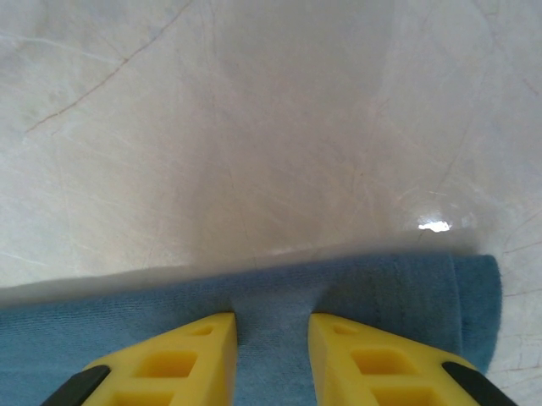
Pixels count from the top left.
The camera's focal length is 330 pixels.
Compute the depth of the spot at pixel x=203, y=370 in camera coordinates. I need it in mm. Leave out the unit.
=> 62
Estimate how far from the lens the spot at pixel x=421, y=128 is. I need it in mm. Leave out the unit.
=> 67
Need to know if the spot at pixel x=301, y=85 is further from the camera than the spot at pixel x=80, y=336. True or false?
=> false
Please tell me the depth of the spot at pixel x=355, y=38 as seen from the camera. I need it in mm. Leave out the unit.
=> 62
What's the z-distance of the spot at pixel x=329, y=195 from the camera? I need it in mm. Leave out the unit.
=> 76
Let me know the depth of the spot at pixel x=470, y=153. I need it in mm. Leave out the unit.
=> 68
